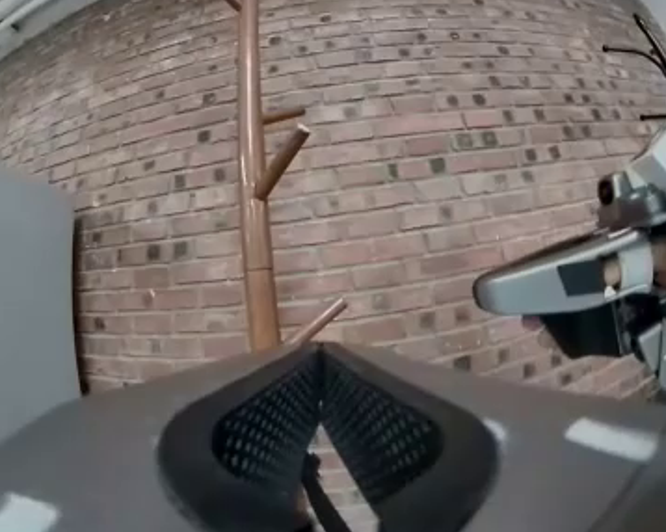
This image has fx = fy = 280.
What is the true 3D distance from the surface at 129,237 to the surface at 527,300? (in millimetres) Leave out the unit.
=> 812
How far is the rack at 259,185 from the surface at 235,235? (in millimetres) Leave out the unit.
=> 381
